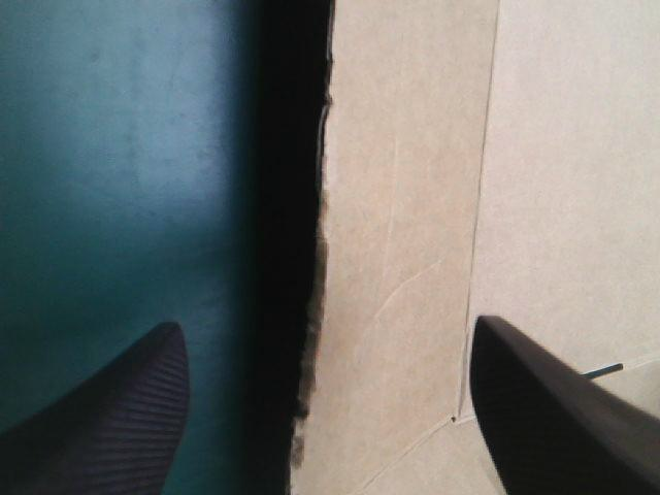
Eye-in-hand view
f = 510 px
Tell me the sideways distance I'd have to cover to line up with the cut brown cardboard box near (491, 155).
Answer: Probably 67 mm right.
In this picture, how far from the camera is the cut brown cardboard box?
Answer: Roughly 208 mm from the viewpoint.
